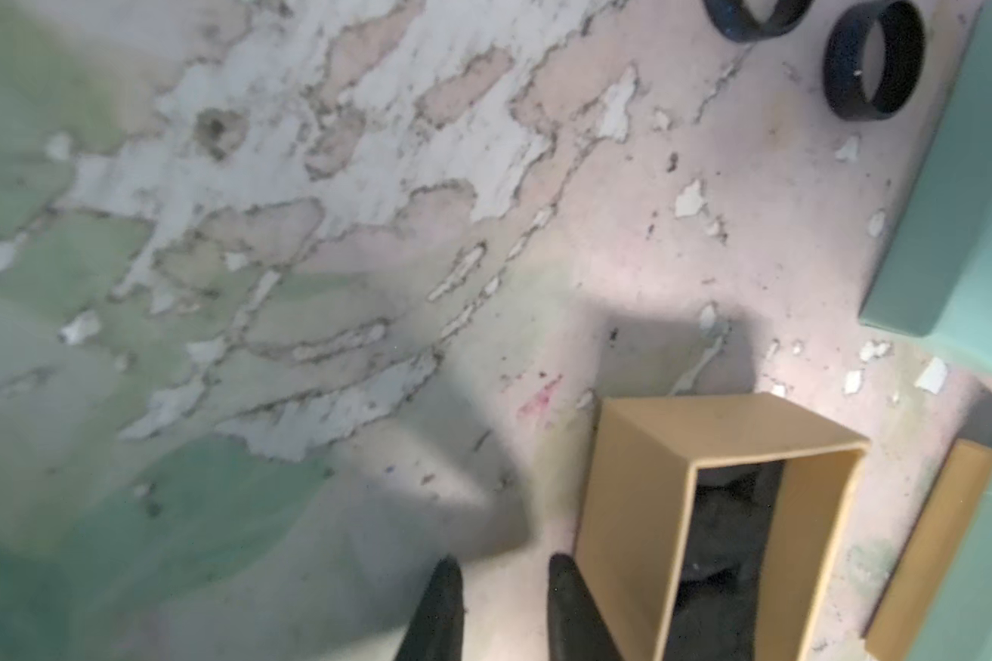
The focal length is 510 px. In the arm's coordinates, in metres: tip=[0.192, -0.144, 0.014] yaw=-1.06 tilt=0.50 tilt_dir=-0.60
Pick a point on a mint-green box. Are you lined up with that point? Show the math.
Mint-green box: at (981, 251)
Where the gripper would land: (498, 553)
Error right in the image ~ 0.111 m
Error up in the image ~ 0.048 m
Image right, in the arm's axes = (cos(yaw), sin(yaw)) = (cos(-1.06), sin(-1.06)) = (0.489, -0.872)
Image up, in the arm's axes = (-sin(yaw), cos(yaw)) = (0.872, 0.489)
Move = error right * image right + error up * image up = 0.111 * (0.489, -0.872) + 0.048 * (0.872, 0.489) = (0.096, -0.073) m
Target = tip + move = (0.192, -0.144) + (0.096, -0.073) = (0.288, -0.217) m
Distance to move = sqrt(0.096**2 + (-0.073)**2) = 0.121 m
Lined up (within 0.02 m)? 0.121 >= 0.02, so no
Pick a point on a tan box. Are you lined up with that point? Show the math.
Tan box: at (961, 483)
Where the gripper would land: (498, 553)
Error right in the image ~ 0.160 m
Error up in the image ~ -0.030 m, ignoring height (the point only appears above the landing spot because of the viewpoint)
Image right, in the arm's axes = (cos(yaw), sin(yaw)) = (cos(-1.06), sin(-1.06)) = (0.489, -0.872)
Image up, in the arm's axes = (-sin(yaw), cos(yaw)) = (0.872, 0.489)
Move = error right * image right + error up * image up = 0.160 * (0.489, -0.872) + (-0.030) * (0.872, 0.489) = (0.052, -0.154) m
Target = tip + move = (0.192, -0.144) + (0.052, -0.154) = (0.244, -0.298) m
Distance to move = sqrt(0.052**2 + (-0.154)**2) = 0.163 m
Lined up (within 0.02 m)? 0.163 >= 0.02, so no
